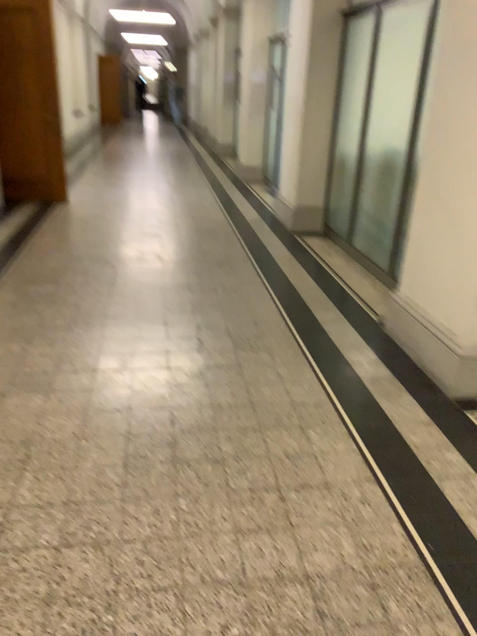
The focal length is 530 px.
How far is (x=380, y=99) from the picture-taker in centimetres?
439

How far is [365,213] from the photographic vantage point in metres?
4.77

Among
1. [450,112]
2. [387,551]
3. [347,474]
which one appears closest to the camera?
[387,551]

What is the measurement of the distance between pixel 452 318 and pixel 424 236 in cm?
57

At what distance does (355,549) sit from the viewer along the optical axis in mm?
1827

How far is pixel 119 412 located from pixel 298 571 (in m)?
1.16

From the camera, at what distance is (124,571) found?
1.71 metres

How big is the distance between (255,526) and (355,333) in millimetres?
1854

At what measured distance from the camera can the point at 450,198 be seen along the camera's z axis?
274 cm

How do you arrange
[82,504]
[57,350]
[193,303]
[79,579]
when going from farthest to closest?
[193,303] → [57,350] → [82,504] → [79,579]

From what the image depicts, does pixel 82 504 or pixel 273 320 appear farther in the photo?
pixel 273 320

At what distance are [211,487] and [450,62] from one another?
240 centimetres

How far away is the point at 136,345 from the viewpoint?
318 cm

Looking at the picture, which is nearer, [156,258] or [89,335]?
[89,335]

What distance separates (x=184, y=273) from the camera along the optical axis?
441 cm

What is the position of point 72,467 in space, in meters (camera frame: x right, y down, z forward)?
(-0.68, 0.61, 2.15)

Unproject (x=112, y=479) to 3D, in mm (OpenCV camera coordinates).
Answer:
(-505, 646, 2096)

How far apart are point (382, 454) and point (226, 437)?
0.69 m

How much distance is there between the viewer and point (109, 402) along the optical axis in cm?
260

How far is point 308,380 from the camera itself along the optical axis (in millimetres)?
2881

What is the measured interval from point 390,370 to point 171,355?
1.26 m

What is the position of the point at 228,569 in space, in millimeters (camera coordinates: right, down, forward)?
(-36, 826, 1732)

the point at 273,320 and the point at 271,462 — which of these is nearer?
the point at 271,462
